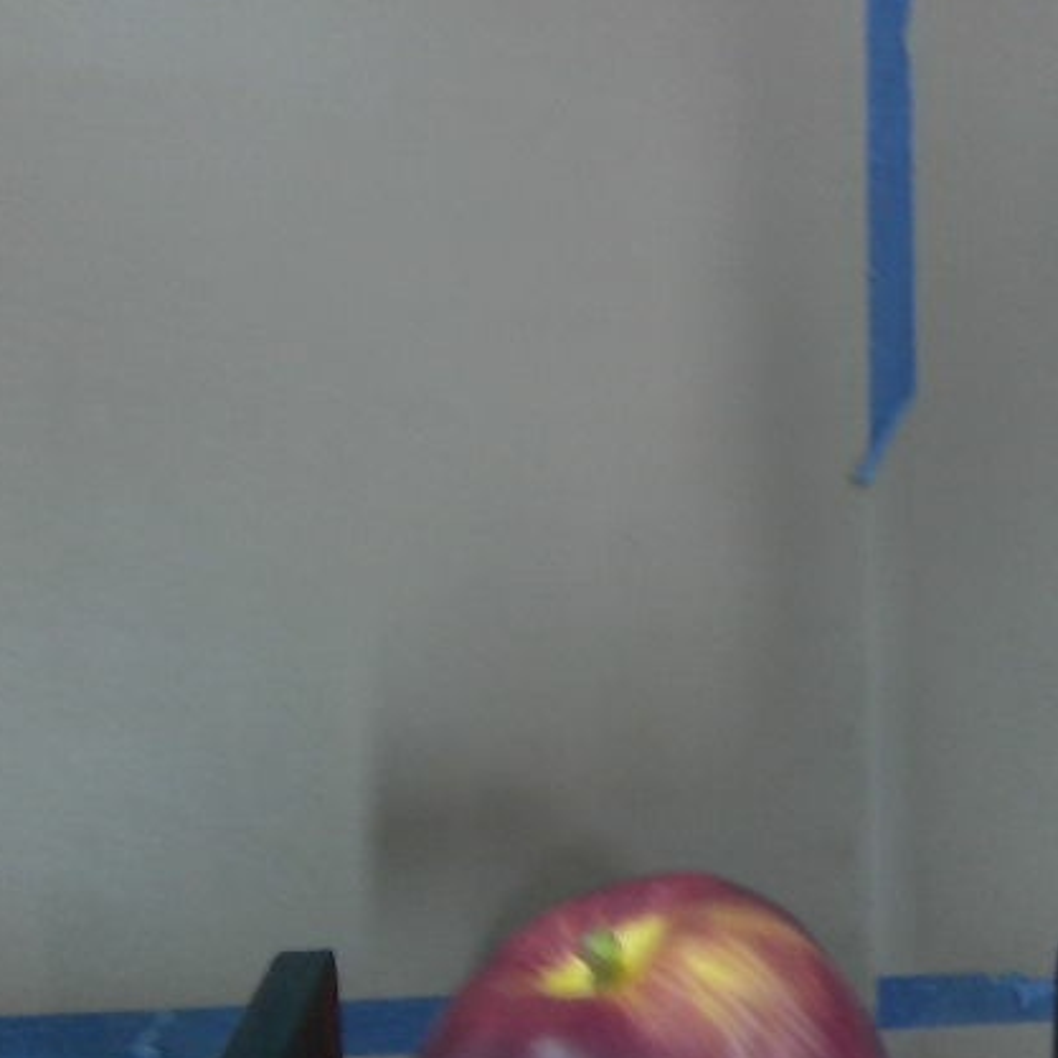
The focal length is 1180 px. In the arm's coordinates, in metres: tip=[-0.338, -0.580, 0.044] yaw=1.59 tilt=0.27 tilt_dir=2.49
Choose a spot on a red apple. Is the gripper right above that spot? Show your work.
Red apple: pixel (660, 1016)
Spot straight below the gripper: (669, 950)
Gap right in the picture ≈ -0.003 m
Gap up in the picture ≈ -0.008 m
Picture right, in the arm's axes = (cos(yaw), sin(yaw)) = (cos(1.59), sin(1.59)) = (-0.019, 1.000)
Picture up, in the arm's axes = (-sin(yaw), cos(yaw)) = (-1.000, -0.019)
Move = gap right × picture right + gap up × picture up = -0.003 × (-0.019, 1.000) + (-0.008) × (-1.000, -0.019) = (0.008, -0.003) m
New position = tip + move = (-0.338, -0.580) + (0.008, -0.003) = (-0.330, -0.583) m
Distance to move = √(0.008² + (-0.003)²) = 0.009 m
Lined up (within 0.02 m)? 0.009 < 0.02, so yes
